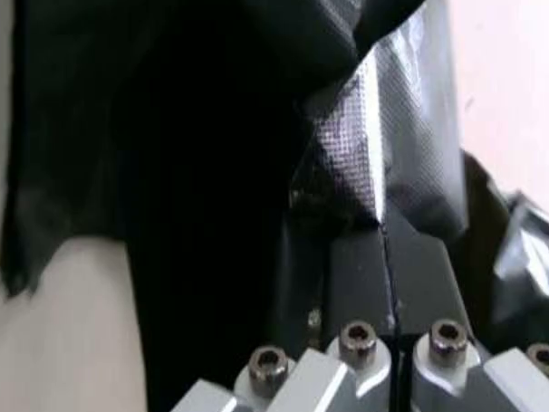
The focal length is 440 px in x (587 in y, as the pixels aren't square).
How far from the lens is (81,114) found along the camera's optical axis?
0.346m

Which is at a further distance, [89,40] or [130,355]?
[130,355]

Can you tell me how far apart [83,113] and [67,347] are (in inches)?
9.70

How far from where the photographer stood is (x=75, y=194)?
1.243 feet

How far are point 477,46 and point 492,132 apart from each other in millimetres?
107

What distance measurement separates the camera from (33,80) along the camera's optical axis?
0.993 ft

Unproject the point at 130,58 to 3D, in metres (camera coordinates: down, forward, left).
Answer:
(-0.084, 0.357, 0.108)

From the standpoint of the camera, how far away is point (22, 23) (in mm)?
287

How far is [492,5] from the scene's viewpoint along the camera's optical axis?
1.625ft

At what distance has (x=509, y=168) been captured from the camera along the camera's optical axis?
2.012 feet

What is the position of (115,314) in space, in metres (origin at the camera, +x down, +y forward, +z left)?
(0.090, 0.515, 0.172)

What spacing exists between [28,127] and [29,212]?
0.053 m

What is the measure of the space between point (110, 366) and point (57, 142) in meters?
0.268

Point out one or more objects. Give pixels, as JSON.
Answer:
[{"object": "film", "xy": [370, 134]}]

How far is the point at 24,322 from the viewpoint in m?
0.482

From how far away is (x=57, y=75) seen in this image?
0.315m
